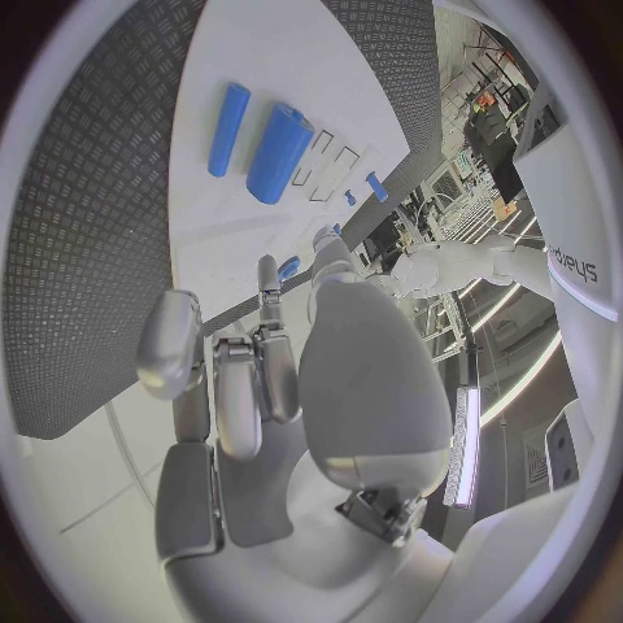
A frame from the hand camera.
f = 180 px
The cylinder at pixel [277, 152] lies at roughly 101 millimetres from the camera.
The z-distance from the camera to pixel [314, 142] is 130 millimetres.
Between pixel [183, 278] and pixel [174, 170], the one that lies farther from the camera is pixel [183, 278].
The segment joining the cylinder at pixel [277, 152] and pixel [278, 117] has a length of 20 millimetres.
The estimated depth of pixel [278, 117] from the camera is 87 millimetres.
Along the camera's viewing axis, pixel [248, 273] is 298 millimetres out.
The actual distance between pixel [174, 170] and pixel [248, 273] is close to 214 millimetres.
